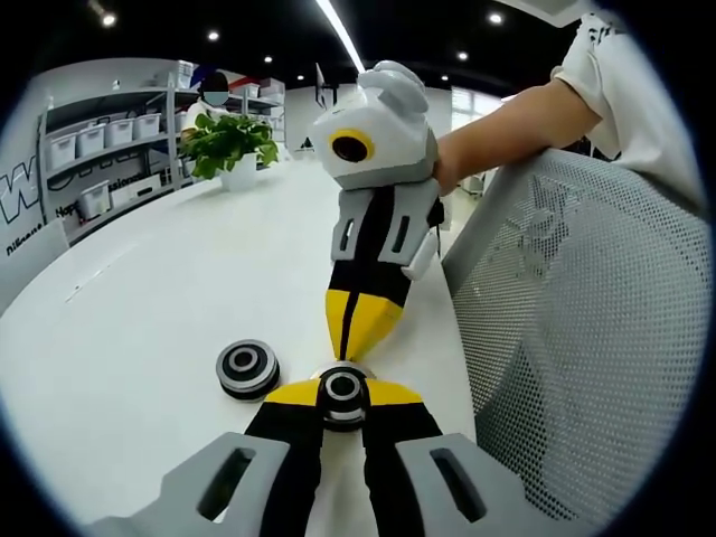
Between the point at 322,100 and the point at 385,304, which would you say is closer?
the point at 385,304

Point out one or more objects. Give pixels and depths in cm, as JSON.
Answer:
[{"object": "potted plant", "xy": [229, 140], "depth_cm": 60.6}]

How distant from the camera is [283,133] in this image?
4.12 meters

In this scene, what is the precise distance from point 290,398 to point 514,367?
0.17 metres

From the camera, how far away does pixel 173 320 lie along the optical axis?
0.595ft

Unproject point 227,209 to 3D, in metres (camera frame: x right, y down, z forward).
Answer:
(-0.307, -0.155, 0.509)

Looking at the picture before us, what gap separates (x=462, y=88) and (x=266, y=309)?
21.248ft

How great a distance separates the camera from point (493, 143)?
19.4 cm

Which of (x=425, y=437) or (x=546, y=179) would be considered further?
(x=546, y=179)

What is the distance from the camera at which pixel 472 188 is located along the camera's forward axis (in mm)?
4452

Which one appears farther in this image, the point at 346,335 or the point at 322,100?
the point at 322,100

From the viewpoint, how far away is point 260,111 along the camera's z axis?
11.272 ft

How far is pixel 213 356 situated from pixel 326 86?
224.6 centimetres

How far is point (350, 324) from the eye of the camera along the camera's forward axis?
0.15 meters

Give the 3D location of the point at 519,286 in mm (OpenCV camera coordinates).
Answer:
(152, 13, 177)

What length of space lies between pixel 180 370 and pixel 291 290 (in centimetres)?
13.4

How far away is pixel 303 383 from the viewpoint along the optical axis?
0.333 feet

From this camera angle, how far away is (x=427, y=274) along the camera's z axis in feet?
0.87
